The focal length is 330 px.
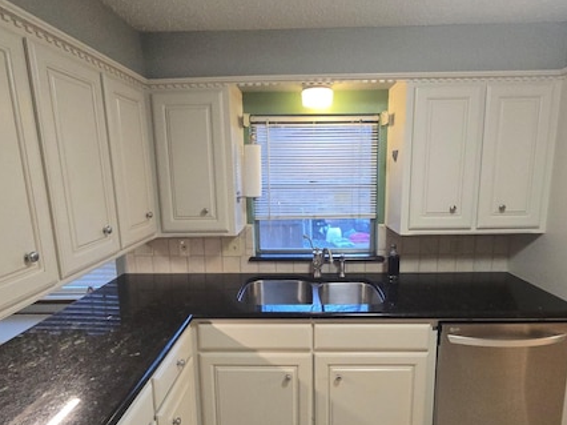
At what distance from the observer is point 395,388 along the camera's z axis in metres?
1.64

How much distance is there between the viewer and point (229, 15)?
69.5 inches

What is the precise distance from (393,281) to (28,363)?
1830 millimetres

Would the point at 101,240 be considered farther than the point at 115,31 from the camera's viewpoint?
No

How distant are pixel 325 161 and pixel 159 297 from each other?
133 centimetres

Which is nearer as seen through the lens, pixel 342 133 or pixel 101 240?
pixel 101 240

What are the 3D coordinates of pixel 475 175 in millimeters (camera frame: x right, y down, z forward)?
(1077, -201, 1852)

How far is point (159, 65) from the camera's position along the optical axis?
198 centimetres

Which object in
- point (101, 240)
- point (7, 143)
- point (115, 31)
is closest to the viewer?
point (7, 143)

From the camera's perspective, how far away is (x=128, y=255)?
227 centimetres

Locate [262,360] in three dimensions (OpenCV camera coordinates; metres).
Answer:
(-0.10, 0.75, 1.66)

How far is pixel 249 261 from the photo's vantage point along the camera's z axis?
227cm

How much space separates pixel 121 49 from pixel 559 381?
274 centimetres

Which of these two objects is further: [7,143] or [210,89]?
[210,89]

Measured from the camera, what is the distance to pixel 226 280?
2165mm

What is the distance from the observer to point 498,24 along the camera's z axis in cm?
186

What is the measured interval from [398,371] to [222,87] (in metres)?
1.76

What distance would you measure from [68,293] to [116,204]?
3.21 feet

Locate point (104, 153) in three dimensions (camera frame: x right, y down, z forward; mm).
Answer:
(-776, -248, 1493)

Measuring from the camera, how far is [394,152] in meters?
2.03

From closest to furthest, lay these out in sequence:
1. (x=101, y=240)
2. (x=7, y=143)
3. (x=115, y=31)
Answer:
1. (x=7, y=143)
2. (x=101, y=240)
3. (x=115, y=31)

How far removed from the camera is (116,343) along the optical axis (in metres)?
1.35

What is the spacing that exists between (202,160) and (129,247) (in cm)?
61
